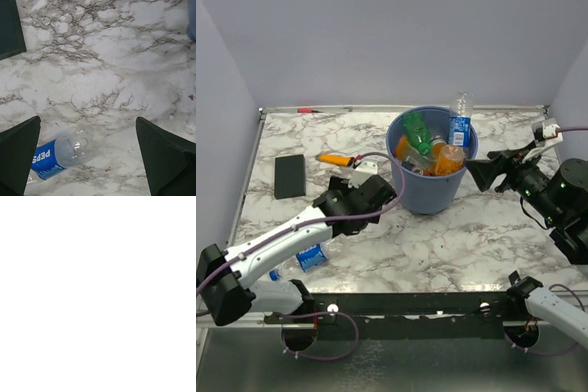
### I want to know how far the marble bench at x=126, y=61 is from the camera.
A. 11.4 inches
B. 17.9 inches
A

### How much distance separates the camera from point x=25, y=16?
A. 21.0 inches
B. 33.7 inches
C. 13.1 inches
C

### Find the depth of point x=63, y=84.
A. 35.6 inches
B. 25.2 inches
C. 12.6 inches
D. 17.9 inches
C

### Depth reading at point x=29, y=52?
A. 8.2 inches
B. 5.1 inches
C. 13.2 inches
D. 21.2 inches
C

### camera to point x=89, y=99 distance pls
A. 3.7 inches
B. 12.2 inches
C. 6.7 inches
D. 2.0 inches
B

